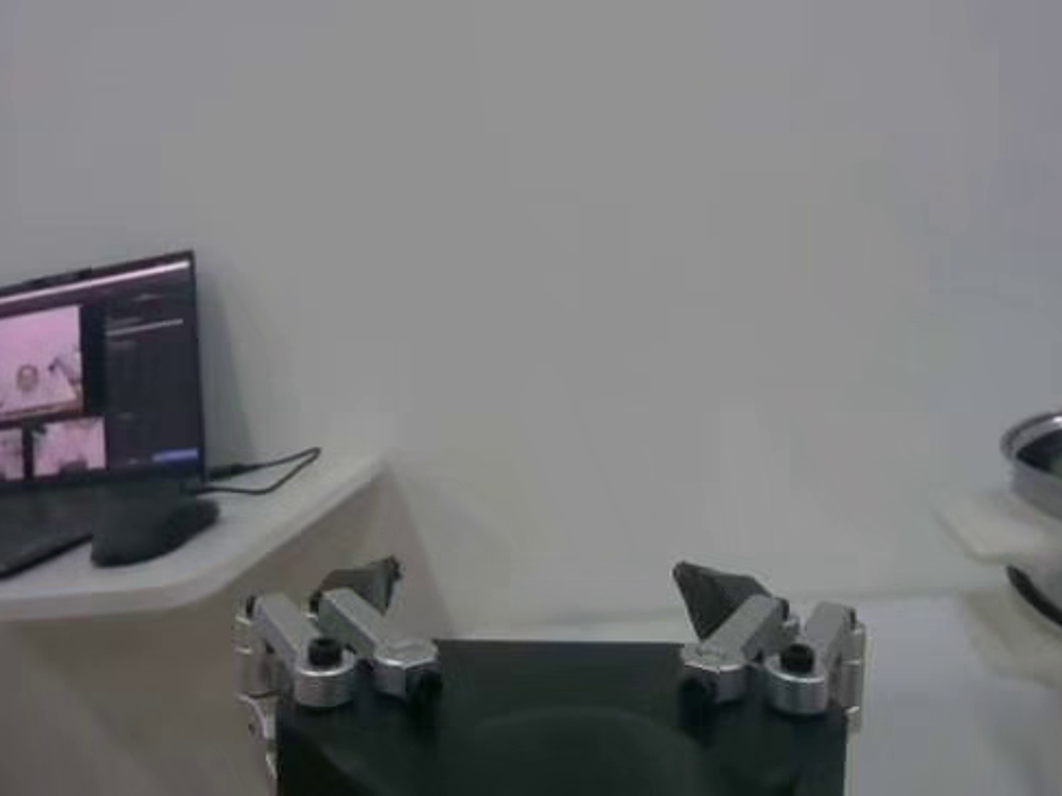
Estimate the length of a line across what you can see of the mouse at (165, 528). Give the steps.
Real size ~ 9.9 cm
Endpoints: (91, 556), (218, 510)
Size in the image = sqrt((218 - 91)**2 + (556 - 510)**2) = 135 px
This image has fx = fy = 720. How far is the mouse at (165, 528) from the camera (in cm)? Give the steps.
Depth = focal length * real size / size in the image = 720 * 9.9 / 135 = 52.8 cm
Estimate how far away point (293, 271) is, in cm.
79.6
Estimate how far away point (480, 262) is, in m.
0.751
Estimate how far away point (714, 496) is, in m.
0.727
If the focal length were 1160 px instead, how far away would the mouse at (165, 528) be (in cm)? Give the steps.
Depth = focal length * real size / size in the image = 1160 * 9.9 / 135 = 85.1 cm
